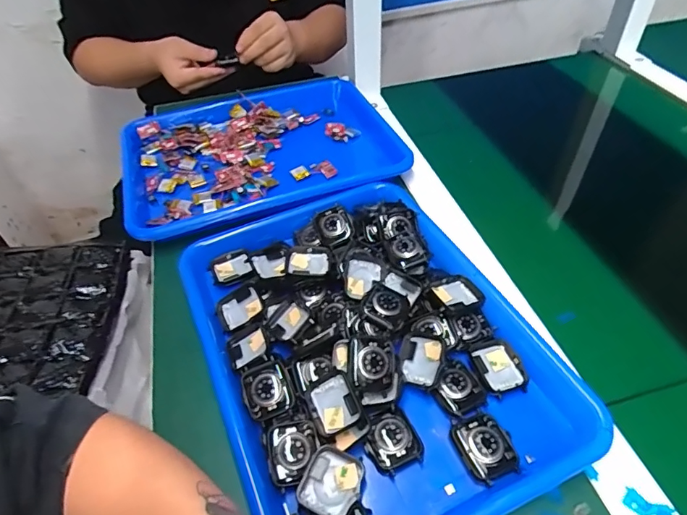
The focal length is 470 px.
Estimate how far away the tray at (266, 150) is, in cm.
61.5
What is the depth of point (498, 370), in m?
0.372
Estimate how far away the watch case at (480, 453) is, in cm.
33.2
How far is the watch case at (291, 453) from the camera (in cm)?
33.0
